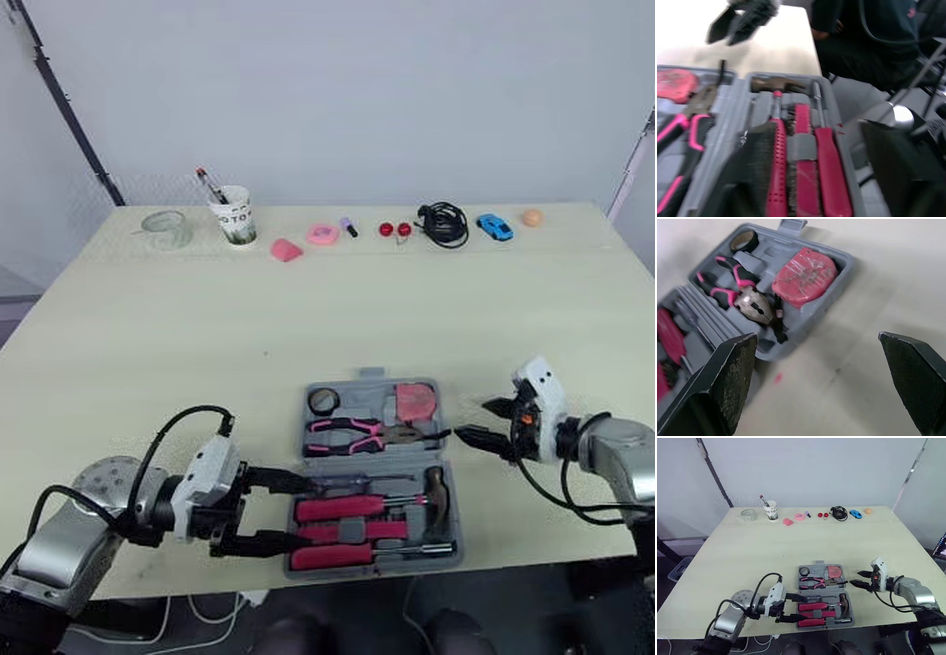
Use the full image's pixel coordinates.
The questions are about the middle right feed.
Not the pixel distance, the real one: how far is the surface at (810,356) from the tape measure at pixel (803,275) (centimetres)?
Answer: 7 centimetres.
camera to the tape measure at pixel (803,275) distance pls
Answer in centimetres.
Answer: 16 centimetres.
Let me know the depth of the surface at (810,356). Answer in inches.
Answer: 6 inches.
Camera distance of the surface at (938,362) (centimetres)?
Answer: 6 centimetres.
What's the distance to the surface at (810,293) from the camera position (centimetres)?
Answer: 15 centimetres.
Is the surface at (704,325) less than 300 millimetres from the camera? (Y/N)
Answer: Y.
